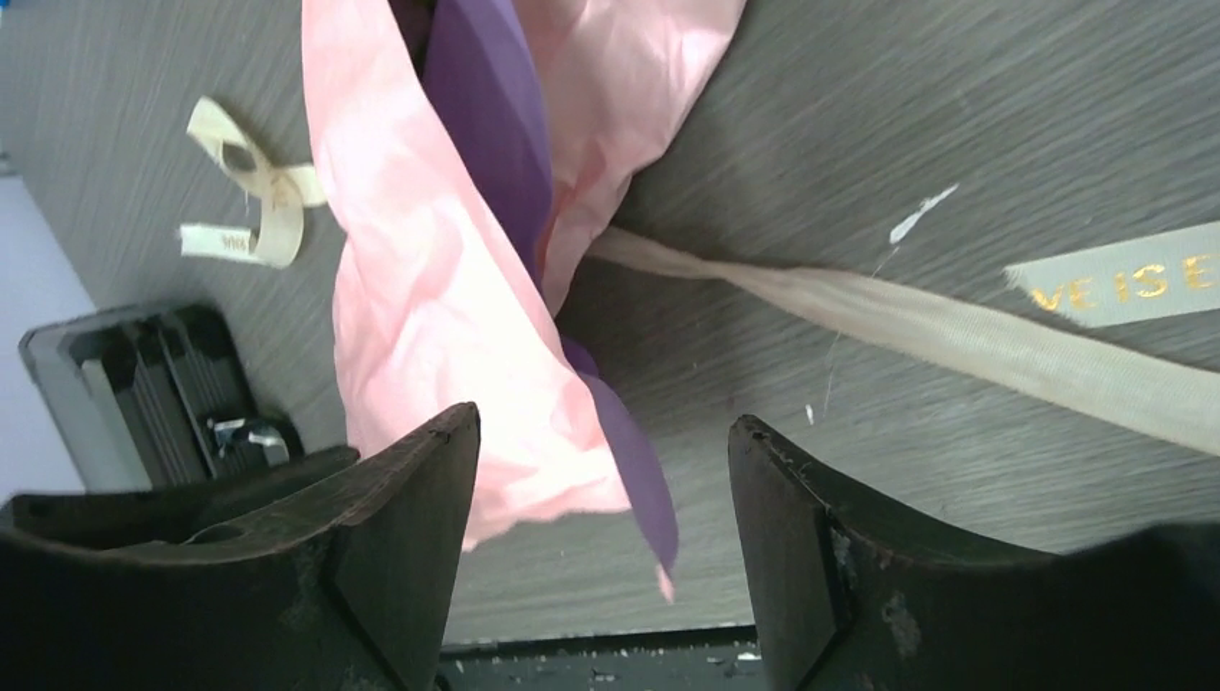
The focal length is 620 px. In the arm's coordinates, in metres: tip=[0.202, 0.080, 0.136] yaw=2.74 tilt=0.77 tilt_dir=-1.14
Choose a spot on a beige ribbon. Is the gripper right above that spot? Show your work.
Beige ribbon: pixel (1150, 395)
Where the gripper would land: (784, 297)
Error right in the picture ≈ 0.114 m
Error up in the picture ≈ -0.012 m
Picture right, in the arm's axes = (cos(yaw), sin(yaw)) = (cos(2.74), sin(2.74)) = (-0.920, 0.391)
Picture up, in the arm's axes = (-sin(yaw), cos(yaw)) = (-0.391, -0.920)
Move = error right × picture right + error up × picture up = 0.114 × (-0.920, 0.391) + (-0.012) × (-0.391, -0.920) = (-0.100, 0.056) m
Target = tip + move = (0.202, 0.080) + (-0.100, 0.056) = (0.102, 0.136) m
Length of the move = √((-0.100)² + 0.056²) = 0.115 m
Lined up (within 0.02 m)? 0.115 ≥ 0.02, so no
